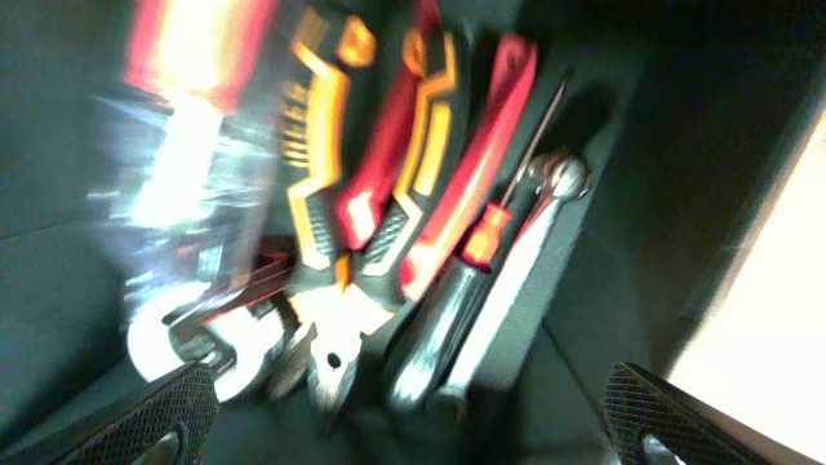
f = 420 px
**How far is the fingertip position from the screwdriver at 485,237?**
Approx. 0.072 m.

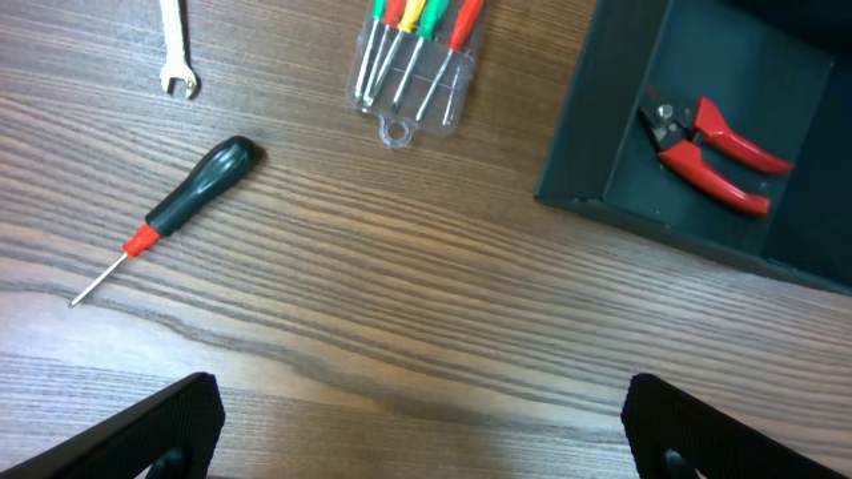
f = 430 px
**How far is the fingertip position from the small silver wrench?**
Approx. 0.254 m.

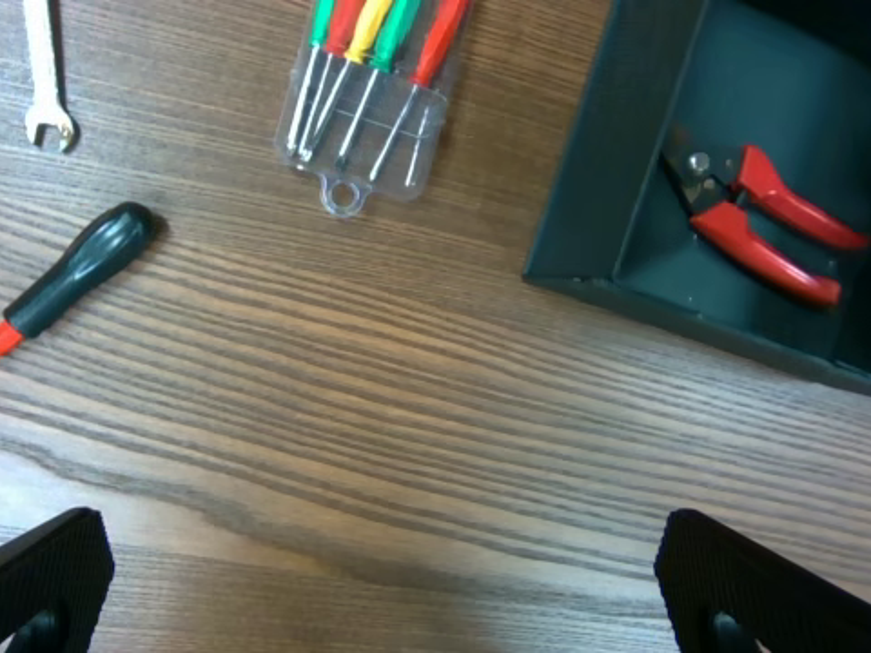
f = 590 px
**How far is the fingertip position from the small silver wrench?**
Approx. 0.254 m.

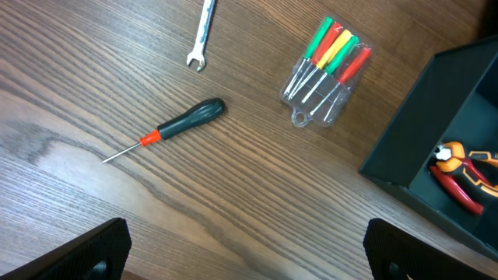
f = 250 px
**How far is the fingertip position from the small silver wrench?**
Approx. 0.228 m.

